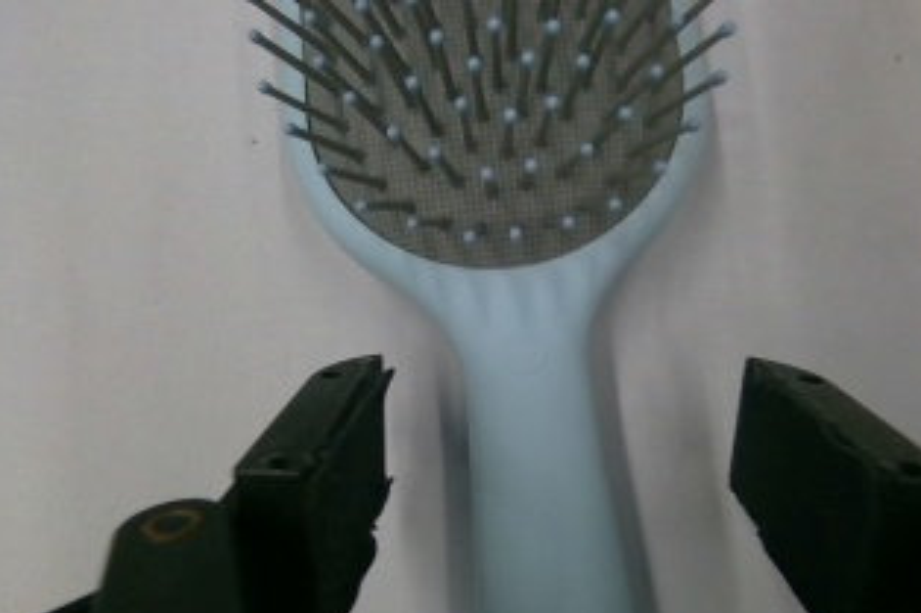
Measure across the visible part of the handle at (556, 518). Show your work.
Actual span ~ 2.2 cm
Edges: (472, 526), (615, 513)
Span in the image = sqrt((615 - 472)**2 + (526 - 513)**2) = 144 px
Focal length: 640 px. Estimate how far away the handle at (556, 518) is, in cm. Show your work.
Distance from the camera = focal length * actual span / span in the image = 640 * 2.2 / 144 = 9.8 cm
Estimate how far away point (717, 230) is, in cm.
12.0
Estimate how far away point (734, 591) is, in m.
0.11
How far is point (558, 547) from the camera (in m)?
0.10
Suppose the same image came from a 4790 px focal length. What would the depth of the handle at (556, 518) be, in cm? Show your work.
Distance from the camera = focal length * actual span / span in the image = 4790 * 2.2 / 144 = 73.2 cm
